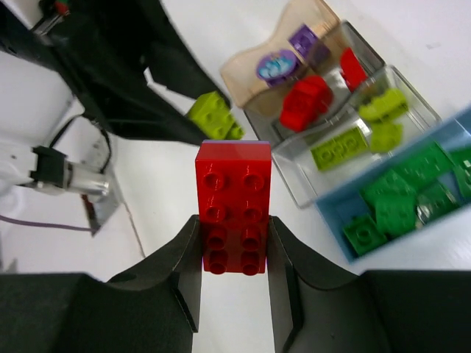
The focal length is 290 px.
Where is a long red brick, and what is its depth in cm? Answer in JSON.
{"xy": [234, 183], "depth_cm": 12.3}
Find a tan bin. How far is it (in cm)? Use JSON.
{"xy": [291, 33], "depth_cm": 40.8}
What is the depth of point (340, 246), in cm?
28.5
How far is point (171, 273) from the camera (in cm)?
7.7
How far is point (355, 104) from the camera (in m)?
0.329
